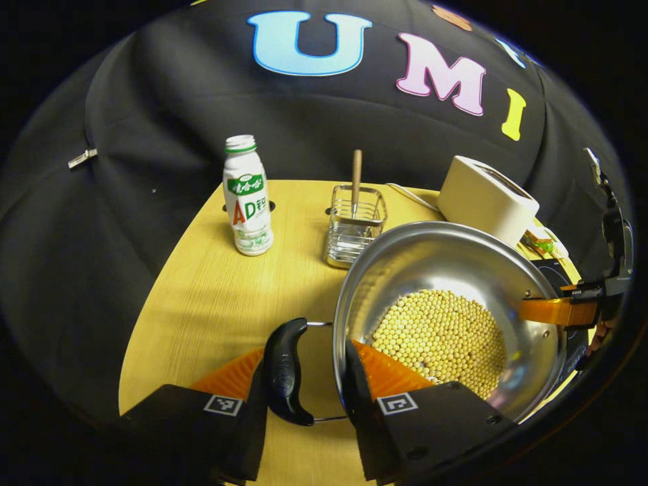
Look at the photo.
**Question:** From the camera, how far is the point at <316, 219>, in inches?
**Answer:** Looks like 17 in.

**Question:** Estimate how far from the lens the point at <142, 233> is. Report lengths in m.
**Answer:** 0.48 m.

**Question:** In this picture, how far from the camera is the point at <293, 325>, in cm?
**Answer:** That's 12 cm.

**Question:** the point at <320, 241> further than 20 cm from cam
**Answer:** Yes.

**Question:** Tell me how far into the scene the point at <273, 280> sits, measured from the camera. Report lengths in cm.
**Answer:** The depth is 29 cm.

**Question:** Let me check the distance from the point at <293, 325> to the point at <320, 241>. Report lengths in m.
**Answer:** Looks like 0.25 m.

